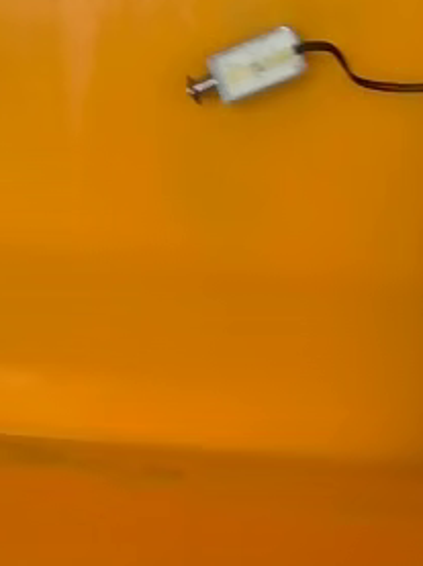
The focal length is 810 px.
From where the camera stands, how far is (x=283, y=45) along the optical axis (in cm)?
18.9

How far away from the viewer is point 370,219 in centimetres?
20.8

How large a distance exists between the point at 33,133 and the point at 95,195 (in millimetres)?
21

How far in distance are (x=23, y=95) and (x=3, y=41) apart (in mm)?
13

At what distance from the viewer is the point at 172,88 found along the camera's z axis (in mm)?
203

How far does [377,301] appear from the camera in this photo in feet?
0.700

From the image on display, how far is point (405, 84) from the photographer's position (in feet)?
0.655

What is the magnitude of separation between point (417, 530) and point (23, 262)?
124 mm

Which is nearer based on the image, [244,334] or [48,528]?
[48,528]

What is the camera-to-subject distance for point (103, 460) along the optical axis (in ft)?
0.729

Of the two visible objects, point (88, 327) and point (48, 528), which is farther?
point (88, 327)

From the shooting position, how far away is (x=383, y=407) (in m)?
0.221

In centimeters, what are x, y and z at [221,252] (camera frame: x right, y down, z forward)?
(0.3, -0.8, 21.2)

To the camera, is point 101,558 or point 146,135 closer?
point 101,558

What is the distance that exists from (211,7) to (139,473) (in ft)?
0.393

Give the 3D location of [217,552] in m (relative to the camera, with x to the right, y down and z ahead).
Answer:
(0.001, 0.063, 0.184)

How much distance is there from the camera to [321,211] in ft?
0.684

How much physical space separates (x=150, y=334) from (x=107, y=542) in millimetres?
58

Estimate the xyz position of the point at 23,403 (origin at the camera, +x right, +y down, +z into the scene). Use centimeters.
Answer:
(-5.2, 3.4, 22.5)

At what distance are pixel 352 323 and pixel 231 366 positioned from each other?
35 mm

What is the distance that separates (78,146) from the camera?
0.208m
